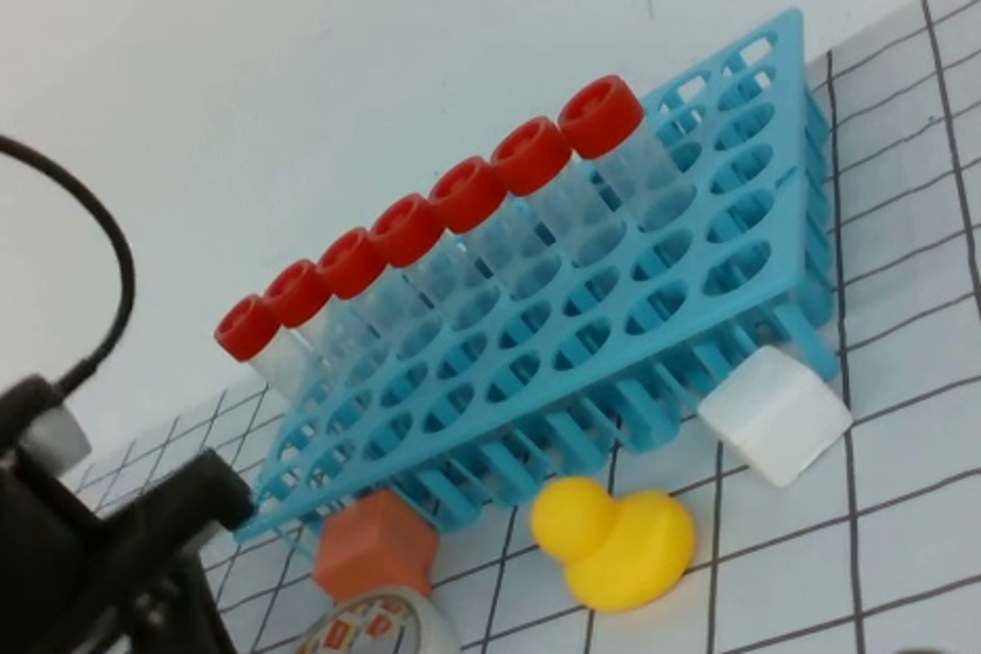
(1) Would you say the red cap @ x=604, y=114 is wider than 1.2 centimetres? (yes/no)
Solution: yes
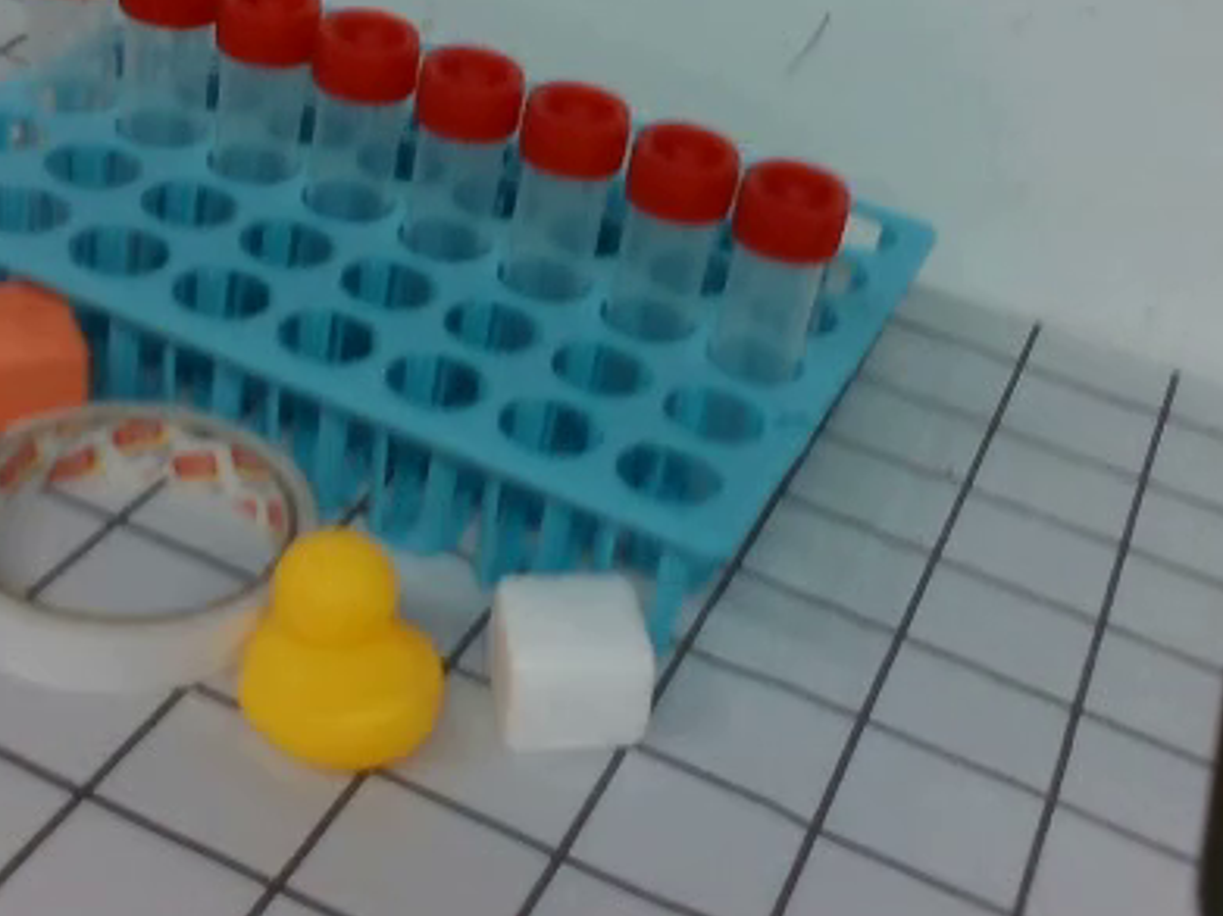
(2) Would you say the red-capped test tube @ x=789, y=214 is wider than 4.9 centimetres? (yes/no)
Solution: no
